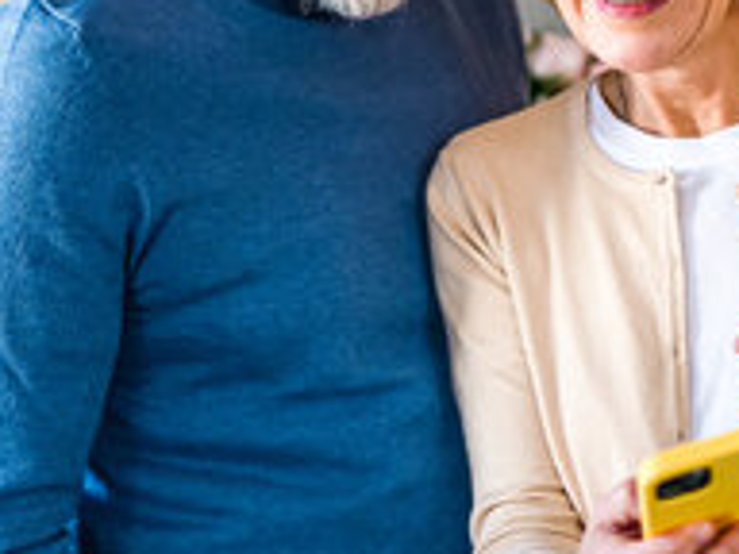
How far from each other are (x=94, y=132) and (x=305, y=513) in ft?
0.93

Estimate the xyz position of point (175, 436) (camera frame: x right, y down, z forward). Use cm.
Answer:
(-12, 10, 143)

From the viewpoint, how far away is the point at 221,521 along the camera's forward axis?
56.5 inches

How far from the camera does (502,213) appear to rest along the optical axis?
1.40m

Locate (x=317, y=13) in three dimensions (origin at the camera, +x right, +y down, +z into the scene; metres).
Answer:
(-0.03, -0.17, 1.44)

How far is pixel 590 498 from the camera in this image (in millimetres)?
1363

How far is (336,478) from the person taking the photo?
1.43m

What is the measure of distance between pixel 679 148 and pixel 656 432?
18 cm

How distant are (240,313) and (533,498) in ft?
0.72

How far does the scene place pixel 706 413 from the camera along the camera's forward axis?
1.34 meters

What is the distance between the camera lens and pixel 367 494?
1.43 meters

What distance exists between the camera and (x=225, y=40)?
140 cm

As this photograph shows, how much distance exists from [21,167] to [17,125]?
3 centimetres

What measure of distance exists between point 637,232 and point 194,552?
356 millimetres

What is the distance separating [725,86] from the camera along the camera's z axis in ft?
4.51

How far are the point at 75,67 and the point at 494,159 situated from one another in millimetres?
277

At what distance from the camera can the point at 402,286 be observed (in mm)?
1431

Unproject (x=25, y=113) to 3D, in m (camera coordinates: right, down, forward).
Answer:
(-0.20, -0.10, 1.32)
